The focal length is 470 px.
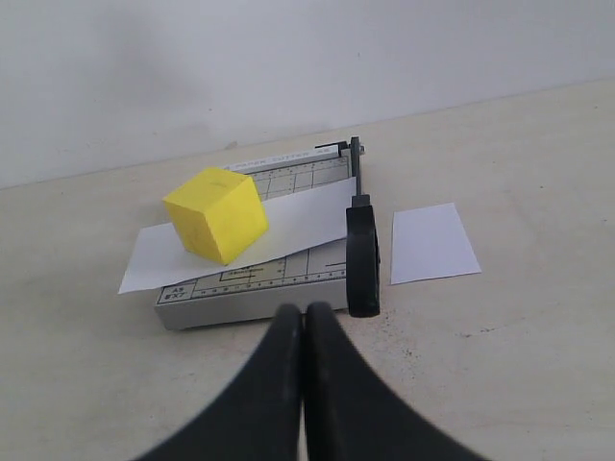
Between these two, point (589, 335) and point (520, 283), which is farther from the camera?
point (520, 283)

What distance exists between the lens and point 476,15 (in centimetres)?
60.8

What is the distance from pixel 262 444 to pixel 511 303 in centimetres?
35.0

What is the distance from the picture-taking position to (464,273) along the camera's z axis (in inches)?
15.96

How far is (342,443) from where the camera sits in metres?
0.063

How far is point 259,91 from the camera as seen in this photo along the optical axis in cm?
68.6

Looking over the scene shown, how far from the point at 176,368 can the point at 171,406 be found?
0.036m

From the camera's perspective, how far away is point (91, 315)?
47.7 centimetres

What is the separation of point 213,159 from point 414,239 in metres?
0.372

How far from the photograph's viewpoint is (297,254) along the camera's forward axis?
41.5 centimetres

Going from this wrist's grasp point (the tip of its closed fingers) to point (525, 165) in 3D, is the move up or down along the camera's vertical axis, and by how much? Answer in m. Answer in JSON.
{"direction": "up", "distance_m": 0.079}

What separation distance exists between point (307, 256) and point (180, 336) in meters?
0.134

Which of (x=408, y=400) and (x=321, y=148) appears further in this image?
(x=321, y=148)

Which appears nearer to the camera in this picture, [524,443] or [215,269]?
[524,443]

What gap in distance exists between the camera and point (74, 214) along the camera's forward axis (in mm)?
672

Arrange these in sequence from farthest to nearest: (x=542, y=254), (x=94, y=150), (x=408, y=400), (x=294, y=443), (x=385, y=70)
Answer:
(x=94, y=150)
(x=385, y=70)
(x=542, y=254)
(x=408, y=400)
(x=294, y=443)

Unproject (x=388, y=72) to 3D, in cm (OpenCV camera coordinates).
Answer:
(11.5, -19.0, 65.8)

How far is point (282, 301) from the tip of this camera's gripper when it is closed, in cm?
27.9

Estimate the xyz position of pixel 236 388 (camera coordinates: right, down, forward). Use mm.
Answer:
(-11, 30, 79)

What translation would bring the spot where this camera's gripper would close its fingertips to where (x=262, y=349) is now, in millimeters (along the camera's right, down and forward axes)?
(-8, -5, -28)

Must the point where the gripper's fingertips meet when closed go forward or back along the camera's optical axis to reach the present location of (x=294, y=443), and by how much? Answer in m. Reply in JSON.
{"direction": "back", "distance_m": 0.054}

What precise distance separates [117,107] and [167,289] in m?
0.403

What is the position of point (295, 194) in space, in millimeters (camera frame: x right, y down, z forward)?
(-11, -16, 497)

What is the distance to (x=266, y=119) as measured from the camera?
2.334 feet

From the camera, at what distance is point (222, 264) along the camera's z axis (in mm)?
426

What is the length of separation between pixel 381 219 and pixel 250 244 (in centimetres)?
14.4

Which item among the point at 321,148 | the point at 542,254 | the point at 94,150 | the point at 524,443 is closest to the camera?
the point at 524,443
